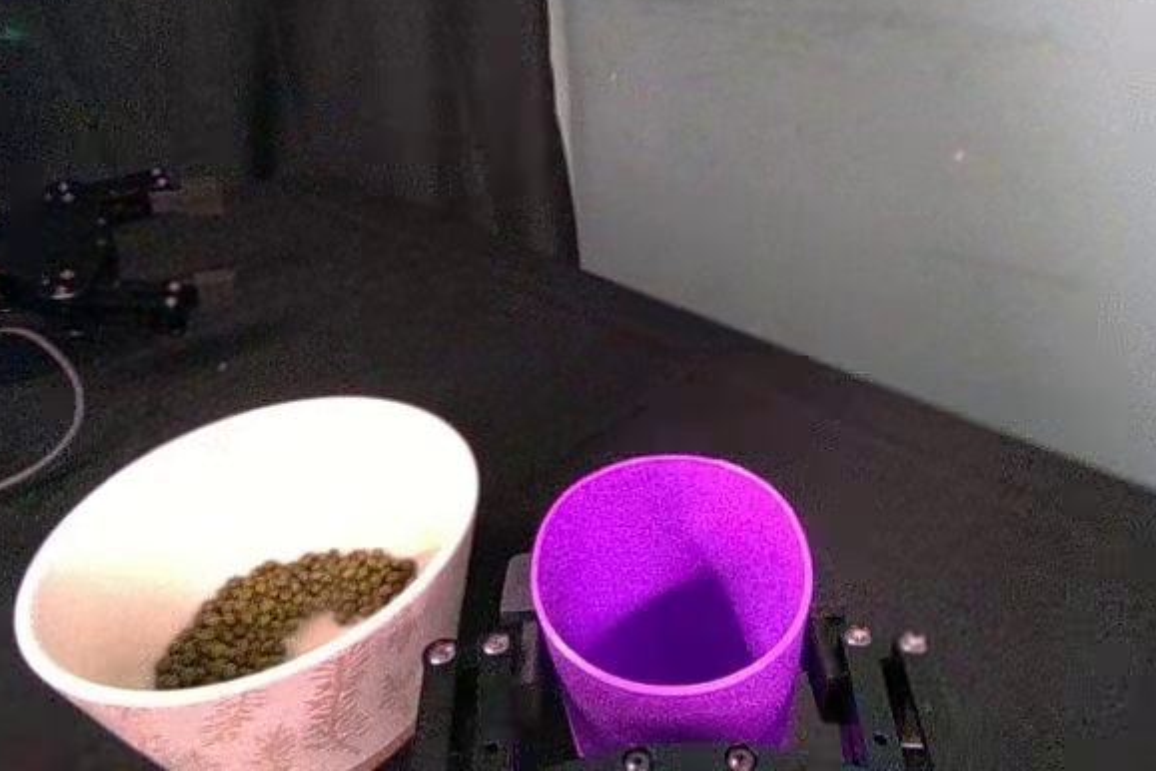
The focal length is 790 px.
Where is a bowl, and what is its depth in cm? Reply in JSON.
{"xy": [282, 482], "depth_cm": 30.1}
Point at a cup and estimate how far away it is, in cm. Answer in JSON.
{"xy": [671, 560], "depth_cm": 16.8}
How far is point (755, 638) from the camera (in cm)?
16.6
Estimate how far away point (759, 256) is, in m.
0.842
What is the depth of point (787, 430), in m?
0.394
